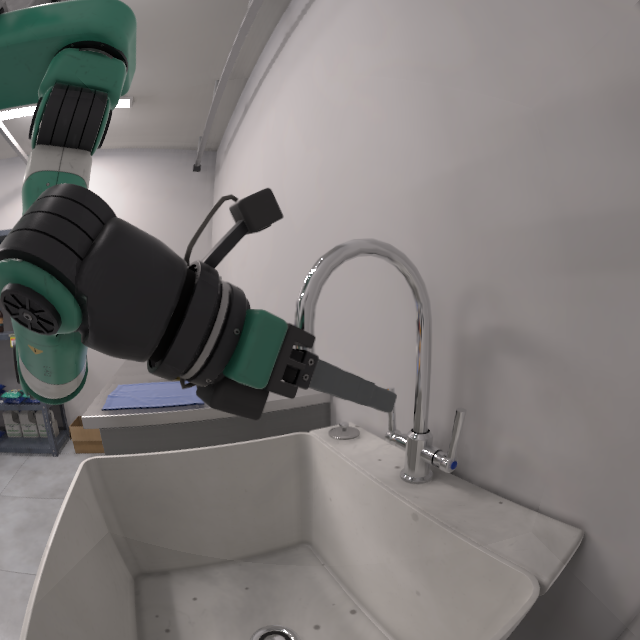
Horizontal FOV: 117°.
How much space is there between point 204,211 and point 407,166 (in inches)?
102.90

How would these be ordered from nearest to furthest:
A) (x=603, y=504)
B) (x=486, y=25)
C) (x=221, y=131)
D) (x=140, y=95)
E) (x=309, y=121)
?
(x=603, y=504)
(x=486, y=25)
(x=309, y=121)
(x=140, y=95)
(x=221, y=131)

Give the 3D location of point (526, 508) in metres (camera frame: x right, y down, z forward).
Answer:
(0.281, 0.256, 0.306)

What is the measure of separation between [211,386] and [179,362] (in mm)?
36

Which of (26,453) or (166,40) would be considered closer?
(166,40)

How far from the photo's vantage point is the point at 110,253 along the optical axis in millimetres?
114

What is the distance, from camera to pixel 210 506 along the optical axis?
0.55 m

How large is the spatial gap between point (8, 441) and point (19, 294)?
313.3 centimetres

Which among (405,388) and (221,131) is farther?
(221,131)

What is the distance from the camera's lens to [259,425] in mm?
719

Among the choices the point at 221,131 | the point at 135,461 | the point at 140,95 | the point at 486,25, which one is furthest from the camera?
the point at 221,131

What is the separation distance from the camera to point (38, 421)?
181.8 centimetres

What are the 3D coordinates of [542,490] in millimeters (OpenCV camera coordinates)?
(294, 225, 296)

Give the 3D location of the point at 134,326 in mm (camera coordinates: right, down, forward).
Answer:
(-84, 3, 124)

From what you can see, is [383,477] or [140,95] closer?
[383,477]

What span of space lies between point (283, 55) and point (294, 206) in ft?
2.77

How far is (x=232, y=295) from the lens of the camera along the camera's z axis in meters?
0.16

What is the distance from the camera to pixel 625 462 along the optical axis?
202mm

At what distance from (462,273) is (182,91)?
2313 millimetres

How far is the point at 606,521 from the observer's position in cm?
20.3

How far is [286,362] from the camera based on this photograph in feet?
0.55

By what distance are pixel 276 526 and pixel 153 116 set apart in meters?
2.75

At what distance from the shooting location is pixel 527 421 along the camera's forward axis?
0.33 meters
